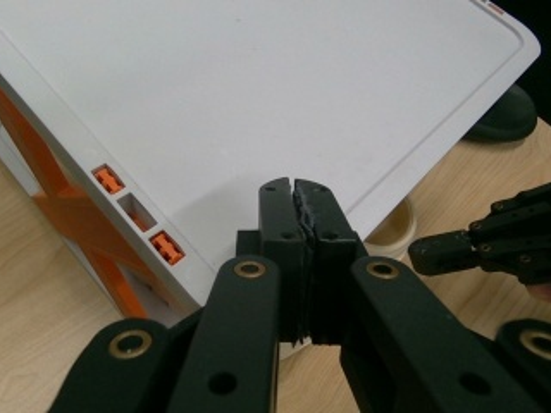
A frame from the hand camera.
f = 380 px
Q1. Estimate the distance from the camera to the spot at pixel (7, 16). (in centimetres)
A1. 12.6 centimetres

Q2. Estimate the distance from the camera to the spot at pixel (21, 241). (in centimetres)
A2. 25.0 centimetres

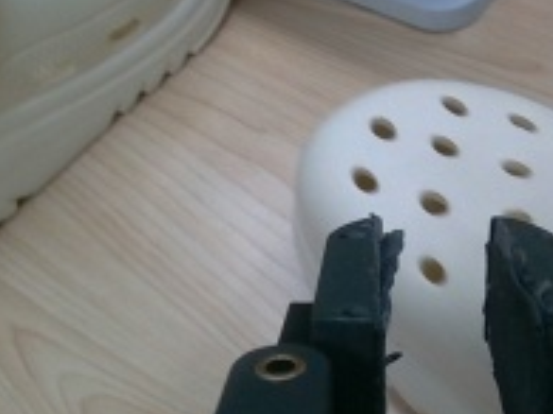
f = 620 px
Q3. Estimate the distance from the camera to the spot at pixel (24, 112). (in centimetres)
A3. 27.8 centimetres

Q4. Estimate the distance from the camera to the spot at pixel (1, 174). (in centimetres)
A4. 28.1 centimetres

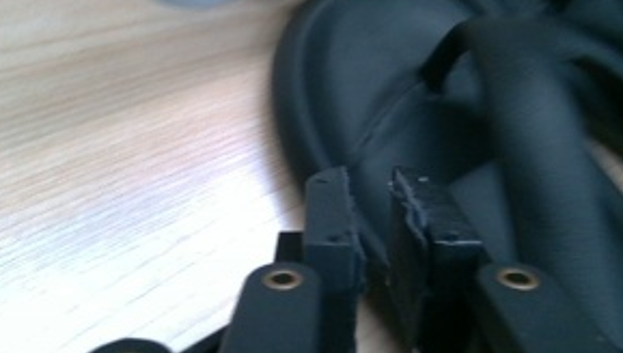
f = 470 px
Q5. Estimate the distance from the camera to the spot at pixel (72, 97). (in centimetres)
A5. 16.6 centimetres

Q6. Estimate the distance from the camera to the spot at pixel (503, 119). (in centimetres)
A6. 13.6 centimetres

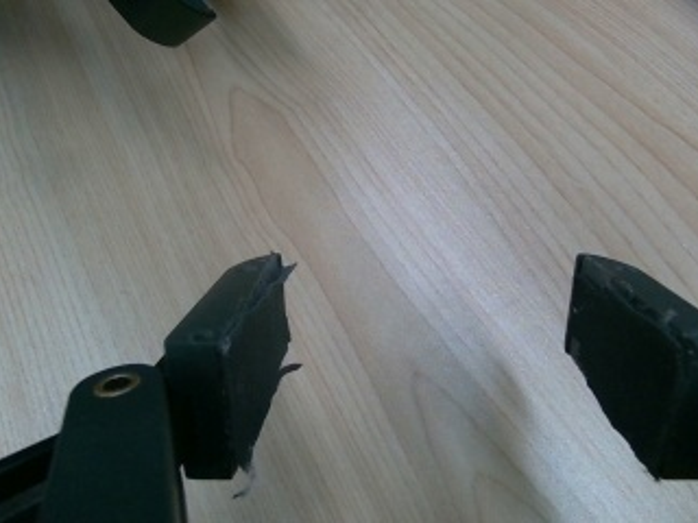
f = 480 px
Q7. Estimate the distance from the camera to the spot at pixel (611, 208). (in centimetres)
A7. 14.9 centimetres

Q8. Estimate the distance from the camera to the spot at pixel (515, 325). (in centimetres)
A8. 13.7 centimetres

